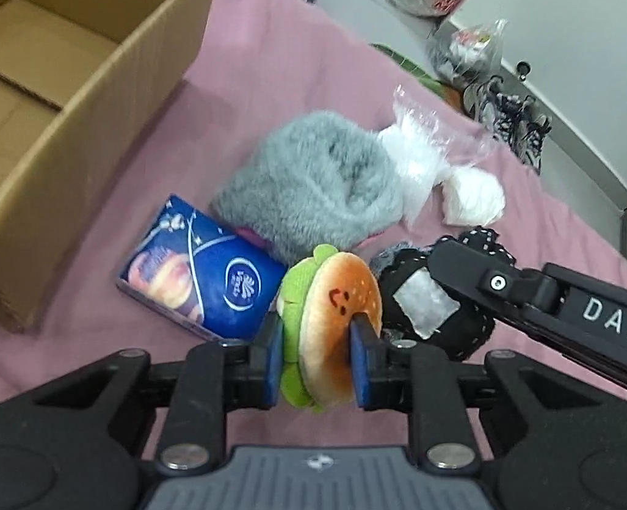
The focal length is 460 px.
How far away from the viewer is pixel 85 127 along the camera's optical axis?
0.14m

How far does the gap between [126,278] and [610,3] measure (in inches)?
48.66

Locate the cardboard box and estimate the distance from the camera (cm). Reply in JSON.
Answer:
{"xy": [19, 99], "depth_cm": 20.4}

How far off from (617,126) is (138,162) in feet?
4.50

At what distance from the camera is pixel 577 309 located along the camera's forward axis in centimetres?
9.7

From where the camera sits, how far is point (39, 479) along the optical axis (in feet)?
0.17

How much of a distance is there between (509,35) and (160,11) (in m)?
1.20

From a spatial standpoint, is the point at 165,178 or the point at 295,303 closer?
the point at 295,303

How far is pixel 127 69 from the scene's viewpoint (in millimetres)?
154

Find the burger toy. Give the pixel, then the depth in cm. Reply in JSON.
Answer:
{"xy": [331, 326], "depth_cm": 13.6}

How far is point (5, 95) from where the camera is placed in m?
0.20

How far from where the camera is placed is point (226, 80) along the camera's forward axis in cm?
26.6

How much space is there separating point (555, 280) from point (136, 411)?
0.338 ft

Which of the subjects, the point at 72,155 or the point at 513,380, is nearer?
the point at 513,380

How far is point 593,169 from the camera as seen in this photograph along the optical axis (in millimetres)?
1234

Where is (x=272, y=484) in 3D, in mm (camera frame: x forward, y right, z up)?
(57, -6, -32)

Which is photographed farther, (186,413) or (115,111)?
(115,111)

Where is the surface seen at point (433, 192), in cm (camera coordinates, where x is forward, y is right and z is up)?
(30.6, 8.4, 4.3)

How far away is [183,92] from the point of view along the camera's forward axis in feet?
0.83
